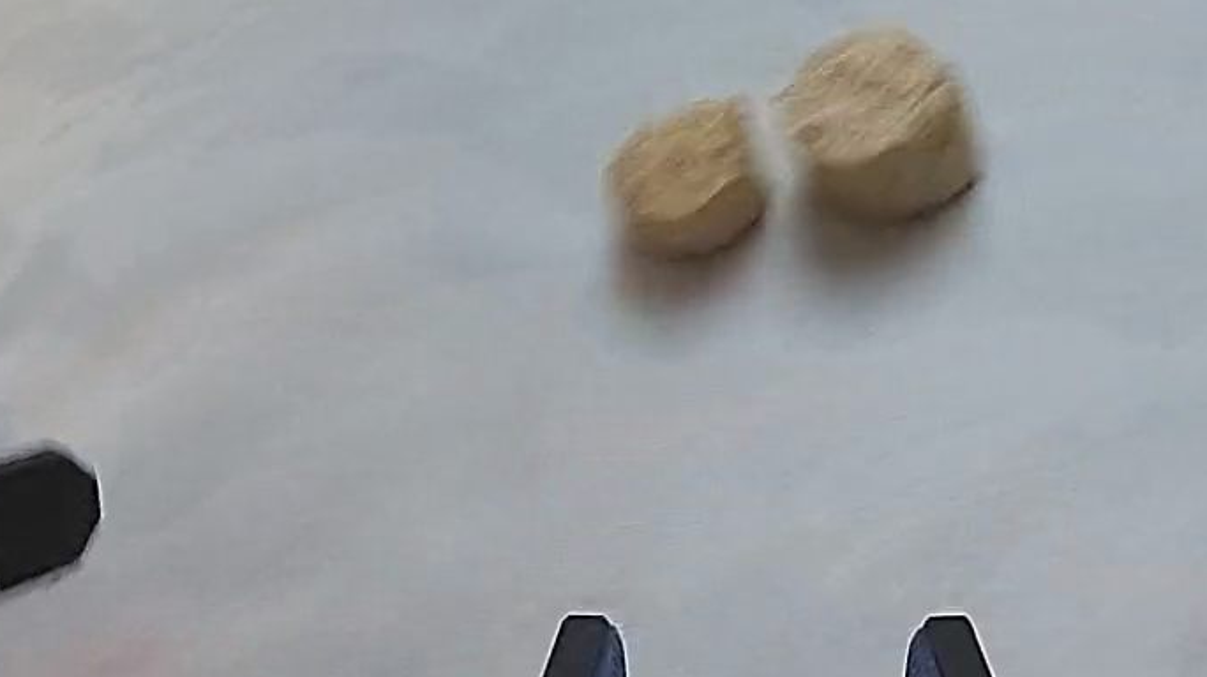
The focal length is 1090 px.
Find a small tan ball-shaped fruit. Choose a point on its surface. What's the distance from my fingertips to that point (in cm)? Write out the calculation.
Where the fingertips would meet: pixel (755, 676), depth ≈ 12.9 cm
Small tan ball-shaped fruit: pixel (879, 115), depth ≈ 17.3 cm
Forward = object depth − fingertip depth = 17.3 − 12.9 = 4.4 cm
Right of the fingertips ≈ 2.1 cm
Down from the fingertips ≈ -7.9 cm
Total distance = √(forward² + right² + down²) = √(4.4² + 2.1² + (-7.9)²) = 9.3 cm
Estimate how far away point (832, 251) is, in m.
0.185
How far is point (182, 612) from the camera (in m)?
0.177
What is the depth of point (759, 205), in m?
0.186
